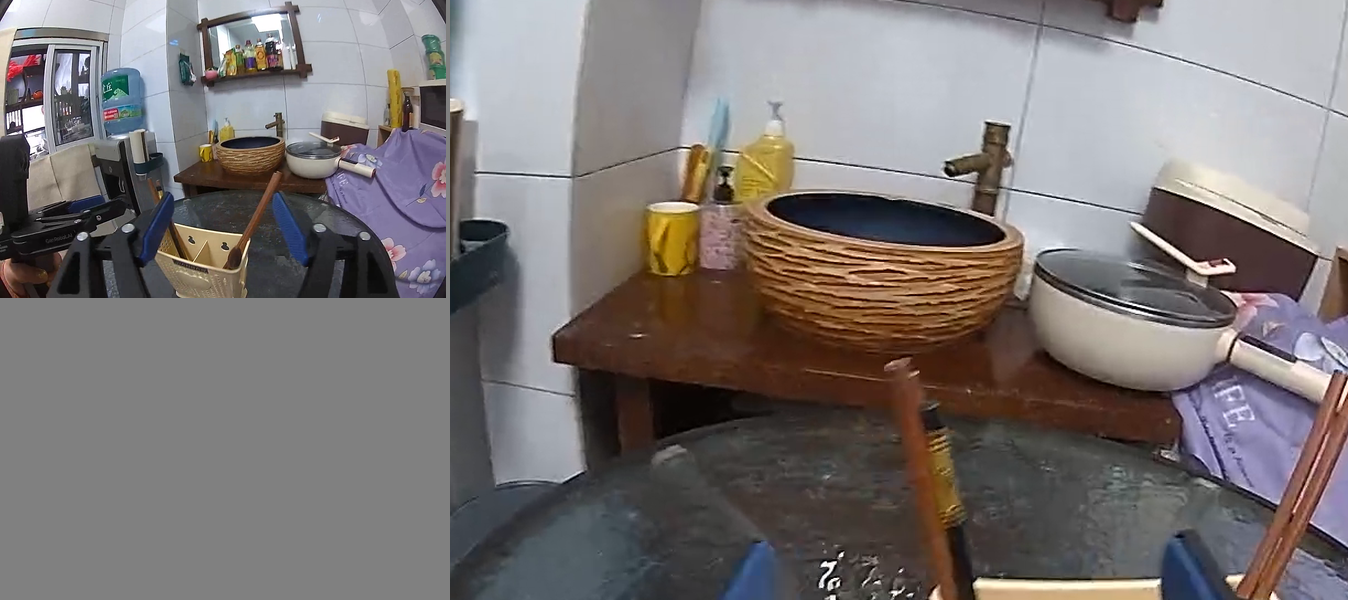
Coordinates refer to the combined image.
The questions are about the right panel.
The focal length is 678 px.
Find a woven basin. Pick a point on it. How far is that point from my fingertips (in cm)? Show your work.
Where the fingertips would meet: pixel (969, 540), depth ≈ 13.1 cm
Woven basin: pixel (885, 261), depth ≈ 75.5 cm
Forward = object depth - fingertip depth = 75.5 - 13.1 = 62.4 cm
Right of the fingertips ≈ -9.6 cm
Down from the fingertips ≈ -14.9 cm
Distance = √(forward² + right² + down²) = √(62.4² + (-9.6)² + (-14.9)²) = 64.9 cm
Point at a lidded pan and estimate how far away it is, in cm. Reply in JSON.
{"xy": [1127, 316], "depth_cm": 78.6}
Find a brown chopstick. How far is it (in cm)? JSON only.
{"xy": [924, 493], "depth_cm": 21.7}
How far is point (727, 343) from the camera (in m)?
0.790
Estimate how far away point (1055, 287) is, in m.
0.838
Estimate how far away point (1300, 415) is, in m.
0.794
